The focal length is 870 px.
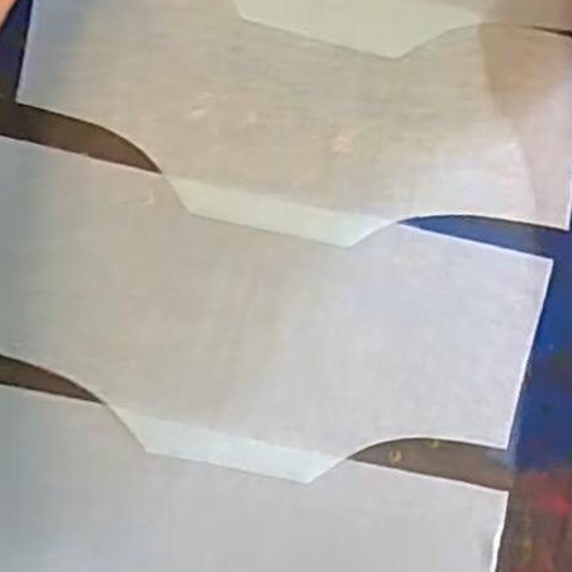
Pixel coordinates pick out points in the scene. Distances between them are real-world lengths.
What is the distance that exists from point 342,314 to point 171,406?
0.10 metres

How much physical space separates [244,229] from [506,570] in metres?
0.22

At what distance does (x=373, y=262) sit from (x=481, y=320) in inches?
2.49

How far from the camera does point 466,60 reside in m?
0.46

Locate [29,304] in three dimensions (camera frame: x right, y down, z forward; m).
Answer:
(-0.124, 0.009, 0.432)

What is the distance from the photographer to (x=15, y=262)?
0.43m

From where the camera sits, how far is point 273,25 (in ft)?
1.49

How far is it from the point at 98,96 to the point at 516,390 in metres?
0.26

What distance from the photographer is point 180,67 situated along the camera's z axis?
0.45 meters

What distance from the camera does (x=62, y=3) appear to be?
0.44 m

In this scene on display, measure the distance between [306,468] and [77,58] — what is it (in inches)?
9.19

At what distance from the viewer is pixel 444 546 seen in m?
0.43

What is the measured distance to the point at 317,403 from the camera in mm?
438

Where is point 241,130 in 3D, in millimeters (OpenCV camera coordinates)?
(-23, -79, 447)

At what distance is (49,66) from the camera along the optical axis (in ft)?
1.45

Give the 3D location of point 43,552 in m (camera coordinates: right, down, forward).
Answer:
(-0.115, 0.127, 0.421)

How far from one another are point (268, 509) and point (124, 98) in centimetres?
21.7

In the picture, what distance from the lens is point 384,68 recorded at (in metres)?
0.45
